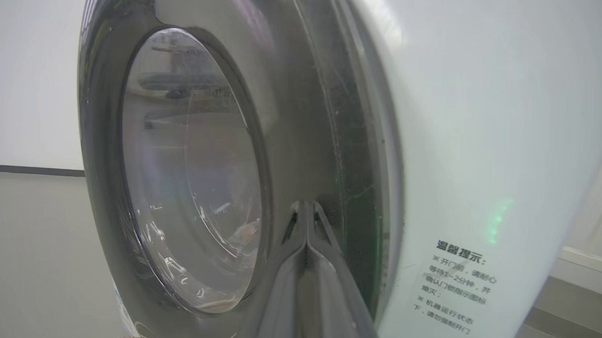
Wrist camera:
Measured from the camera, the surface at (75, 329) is 487 millimetres away.
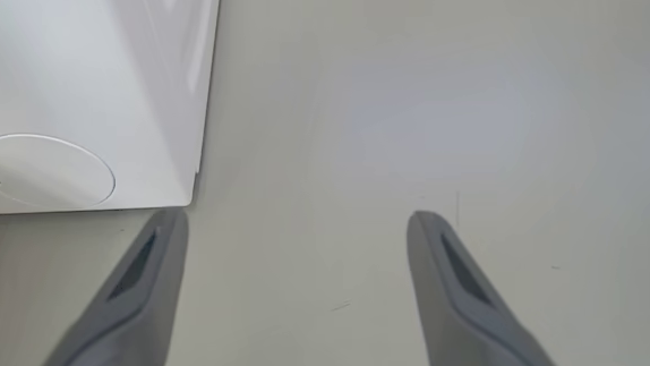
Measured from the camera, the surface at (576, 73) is 557 millimetres away.
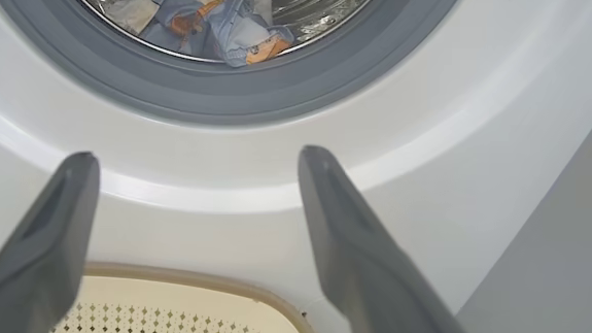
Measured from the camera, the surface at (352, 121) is 380 millimetres away.
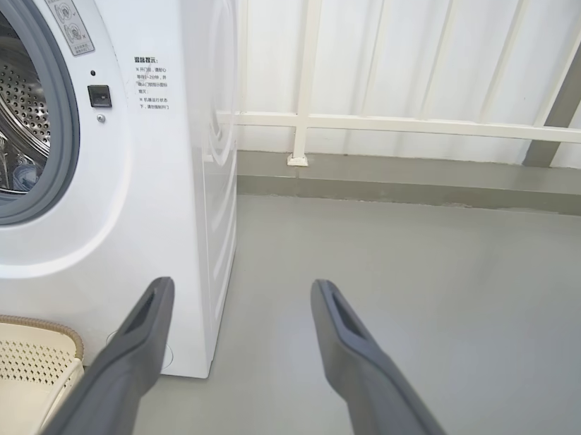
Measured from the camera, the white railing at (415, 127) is 1127 millimetres away.
